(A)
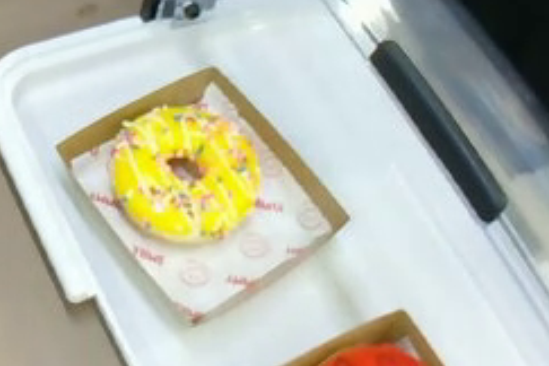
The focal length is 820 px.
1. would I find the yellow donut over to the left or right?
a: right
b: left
b
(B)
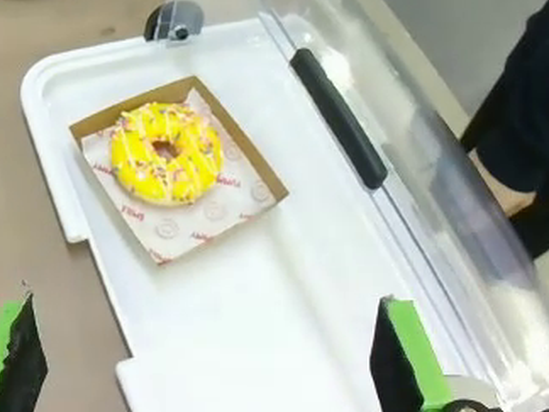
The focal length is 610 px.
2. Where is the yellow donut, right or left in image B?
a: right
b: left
b
